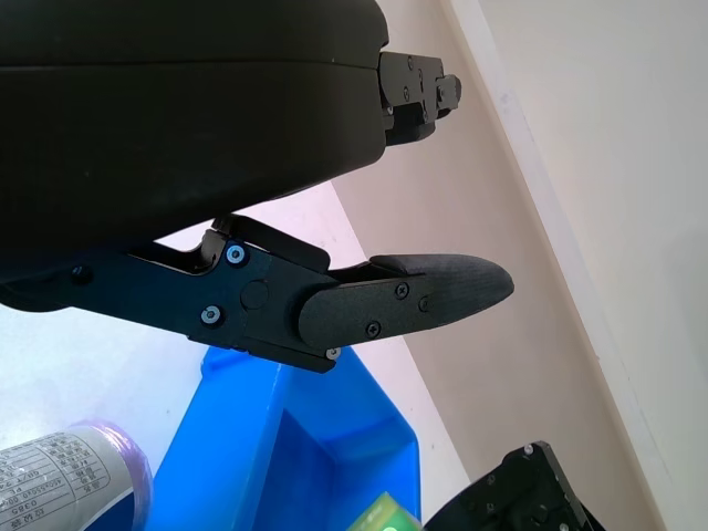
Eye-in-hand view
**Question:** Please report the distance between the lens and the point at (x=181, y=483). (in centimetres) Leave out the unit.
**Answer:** 19.7

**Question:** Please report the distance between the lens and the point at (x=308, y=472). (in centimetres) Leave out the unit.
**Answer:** 30.9

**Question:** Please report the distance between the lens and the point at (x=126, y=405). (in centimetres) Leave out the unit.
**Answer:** 21.3

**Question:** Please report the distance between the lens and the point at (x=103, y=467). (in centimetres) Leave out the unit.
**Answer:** 16.0

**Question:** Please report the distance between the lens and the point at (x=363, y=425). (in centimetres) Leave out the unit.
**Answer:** 32.3

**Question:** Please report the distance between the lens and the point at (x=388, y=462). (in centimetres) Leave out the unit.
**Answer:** 31.8

